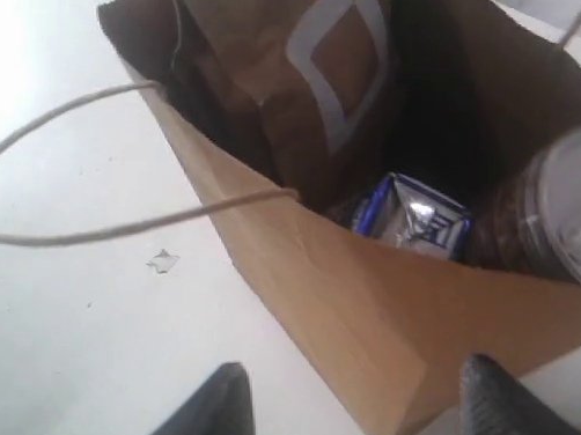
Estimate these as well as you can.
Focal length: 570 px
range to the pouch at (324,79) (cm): 25.0
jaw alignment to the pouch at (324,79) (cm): left: 0.9, then up: 5.7
